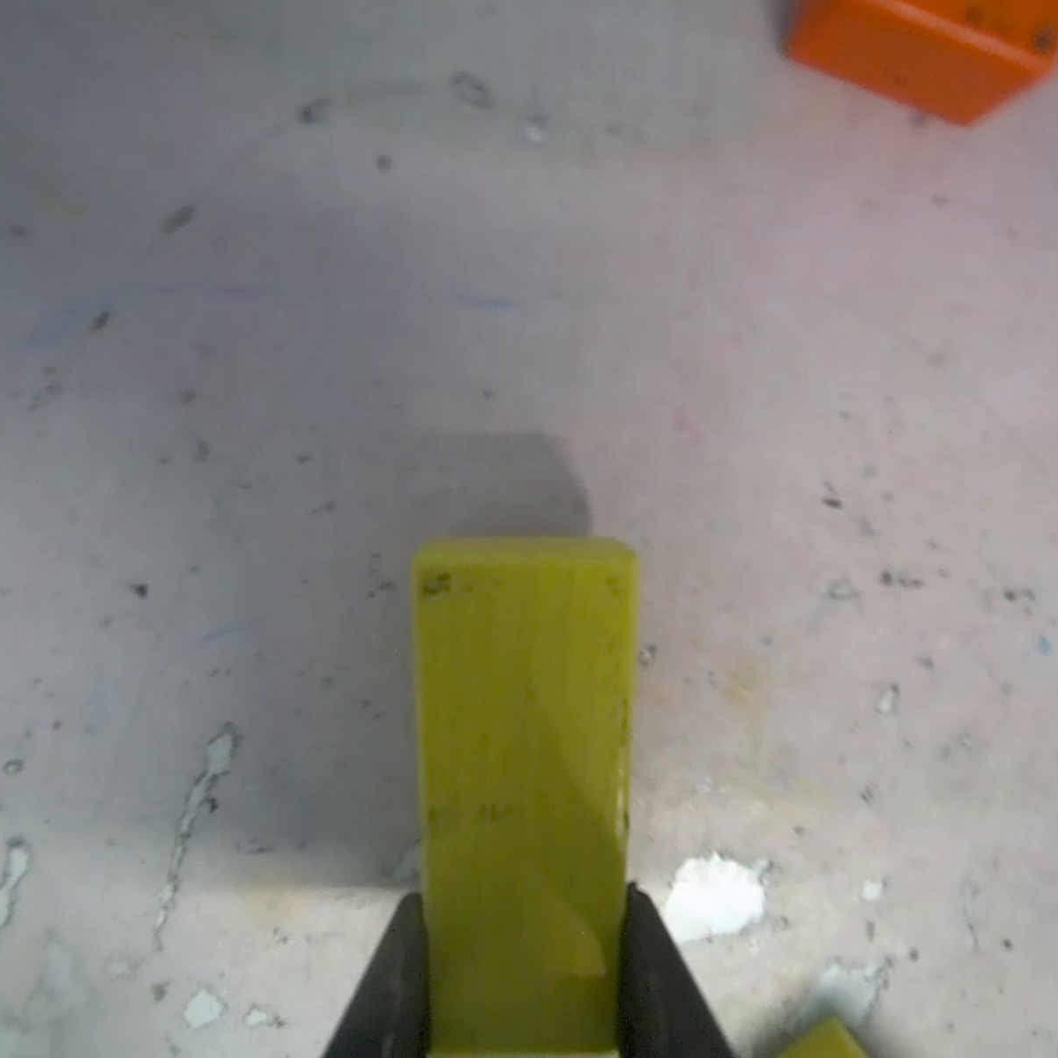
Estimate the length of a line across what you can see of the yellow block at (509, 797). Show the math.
Physical size: about 2.6 cm
Endpoints: (420, 797), (629, 797)
Size in pixels = 629 - 420 = 209 px
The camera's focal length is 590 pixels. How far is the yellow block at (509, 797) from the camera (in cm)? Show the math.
Depth = focal length * physical size / size in pixels = 590 * 2.6 / 209 = 7.3 cm
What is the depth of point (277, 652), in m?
0.093
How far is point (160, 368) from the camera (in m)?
0.084
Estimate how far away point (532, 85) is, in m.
0.078
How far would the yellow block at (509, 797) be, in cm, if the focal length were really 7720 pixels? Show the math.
Depth = focal length * physical size / size in pixels = 7720 * 2.6 / 209 = 96.0 cm
